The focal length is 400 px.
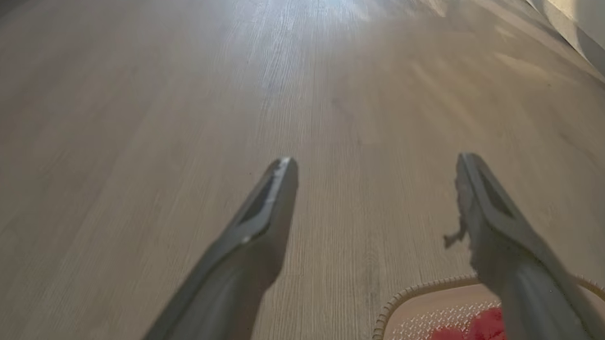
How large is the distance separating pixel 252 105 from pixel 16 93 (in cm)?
54.4

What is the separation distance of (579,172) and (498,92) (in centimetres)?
31.6

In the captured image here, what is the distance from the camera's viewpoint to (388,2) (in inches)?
56.29

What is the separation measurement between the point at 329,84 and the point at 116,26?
70.1 cm

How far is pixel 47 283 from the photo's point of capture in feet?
2.247

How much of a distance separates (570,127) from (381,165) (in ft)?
1.639

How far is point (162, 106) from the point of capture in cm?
98.9

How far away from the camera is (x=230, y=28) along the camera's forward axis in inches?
50.10

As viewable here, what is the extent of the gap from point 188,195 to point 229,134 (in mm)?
175

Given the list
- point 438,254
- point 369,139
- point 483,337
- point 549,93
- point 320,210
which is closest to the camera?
point 483,337

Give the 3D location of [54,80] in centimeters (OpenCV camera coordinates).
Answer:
(-59.7, -22.3, 107.8)

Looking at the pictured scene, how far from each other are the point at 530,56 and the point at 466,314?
3.198 feet

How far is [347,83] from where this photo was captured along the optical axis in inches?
40.82

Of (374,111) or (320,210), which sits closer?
(320,210)

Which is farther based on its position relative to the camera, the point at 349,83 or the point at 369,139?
the point at 349,83

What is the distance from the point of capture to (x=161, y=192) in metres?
0.797

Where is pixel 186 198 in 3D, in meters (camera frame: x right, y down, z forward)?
(-0.203, 0.048, 0.785)

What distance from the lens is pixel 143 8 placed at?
137.7cm

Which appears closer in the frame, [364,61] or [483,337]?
[483,337]

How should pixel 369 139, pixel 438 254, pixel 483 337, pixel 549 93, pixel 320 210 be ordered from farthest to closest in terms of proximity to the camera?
pixel 549 93, pixel 369 139, pixel 320 210, pixel 438 254, pixel 483 337

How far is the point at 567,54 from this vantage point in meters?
1.127

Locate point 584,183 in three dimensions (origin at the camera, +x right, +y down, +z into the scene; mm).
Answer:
(579, 37, 742)

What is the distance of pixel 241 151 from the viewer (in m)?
0.867
